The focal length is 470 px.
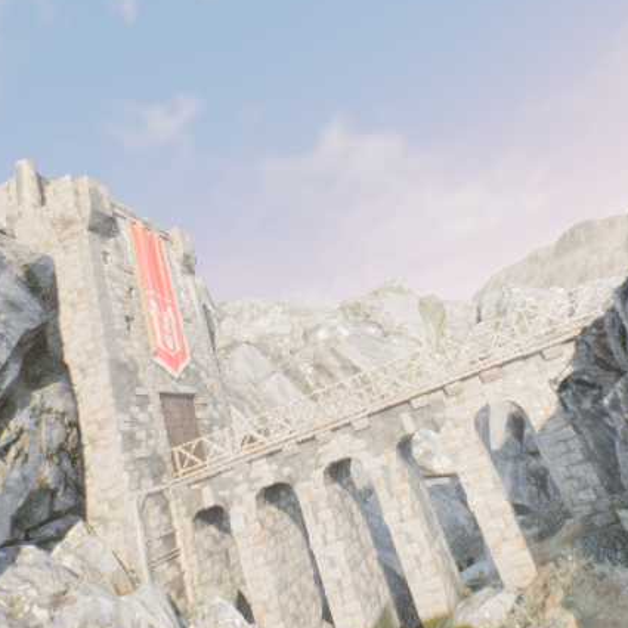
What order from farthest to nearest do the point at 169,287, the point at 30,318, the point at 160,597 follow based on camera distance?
1. the point at 169,287
2. the point at 30,318
3. the point at 160,597

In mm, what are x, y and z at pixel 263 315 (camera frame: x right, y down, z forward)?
(-4180, -36, 39692)

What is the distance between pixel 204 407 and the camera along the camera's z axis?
84.4ft

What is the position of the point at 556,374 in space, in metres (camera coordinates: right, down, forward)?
(8.38, 2.02, 16.67)

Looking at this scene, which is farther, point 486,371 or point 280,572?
point 280,572

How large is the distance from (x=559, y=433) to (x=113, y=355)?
57.3ft

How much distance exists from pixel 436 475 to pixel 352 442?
1493 cm

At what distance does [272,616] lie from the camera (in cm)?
1862

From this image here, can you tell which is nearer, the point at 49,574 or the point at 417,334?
the point at 49,574

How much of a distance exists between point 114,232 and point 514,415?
24929 millimetres

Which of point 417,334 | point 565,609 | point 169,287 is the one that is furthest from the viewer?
point 417,334

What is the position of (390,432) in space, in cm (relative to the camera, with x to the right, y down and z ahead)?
(287, 432, 1823)

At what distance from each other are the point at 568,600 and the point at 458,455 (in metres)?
4.91

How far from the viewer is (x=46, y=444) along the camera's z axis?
17215 mm

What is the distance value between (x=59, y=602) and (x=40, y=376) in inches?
346

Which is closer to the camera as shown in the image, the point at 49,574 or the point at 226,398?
the point at 49,574

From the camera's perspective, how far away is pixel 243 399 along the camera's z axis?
3108 centimetres

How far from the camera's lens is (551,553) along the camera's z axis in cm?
1684

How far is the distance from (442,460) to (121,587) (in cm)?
2065

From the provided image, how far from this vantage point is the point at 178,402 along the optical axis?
78.8 feet

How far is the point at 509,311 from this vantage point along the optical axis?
37.6 m

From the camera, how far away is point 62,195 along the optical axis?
22.2 meters

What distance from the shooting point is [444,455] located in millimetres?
31552
